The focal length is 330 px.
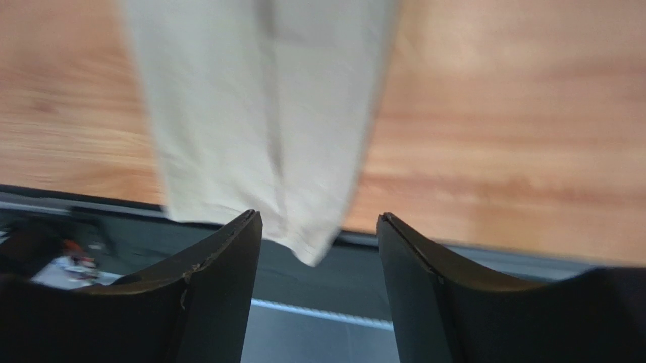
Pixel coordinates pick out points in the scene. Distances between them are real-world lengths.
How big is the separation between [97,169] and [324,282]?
0.988ft

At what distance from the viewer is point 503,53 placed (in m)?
0.214

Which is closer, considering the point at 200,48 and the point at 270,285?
the point at 200,48

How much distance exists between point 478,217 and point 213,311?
0.860 feet

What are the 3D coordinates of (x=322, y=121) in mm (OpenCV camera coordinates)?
(3, -50, 275)

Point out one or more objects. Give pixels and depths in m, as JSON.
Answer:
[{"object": "t-shirt", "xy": [258, 113], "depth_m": 0.288}]

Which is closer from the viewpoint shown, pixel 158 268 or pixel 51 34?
pixel 158 268

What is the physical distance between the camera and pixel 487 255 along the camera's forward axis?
1.010ft

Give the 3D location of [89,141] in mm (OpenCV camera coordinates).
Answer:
(-257, -43, 362)

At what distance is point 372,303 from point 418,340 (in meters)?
0.309

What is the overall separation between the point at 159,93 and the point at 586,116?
0.345 meters

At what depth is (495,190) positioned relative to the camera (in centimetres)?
26.9

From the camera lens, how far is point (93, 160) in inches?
14.83

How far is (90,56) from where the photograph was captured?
0.982ft

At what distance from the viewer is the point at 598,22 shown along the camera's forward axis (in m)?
0.194

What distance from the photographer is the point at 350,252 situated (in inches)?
13.74

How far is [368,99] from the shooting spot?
0.256 meters

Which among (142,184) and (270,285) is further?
(270,285)
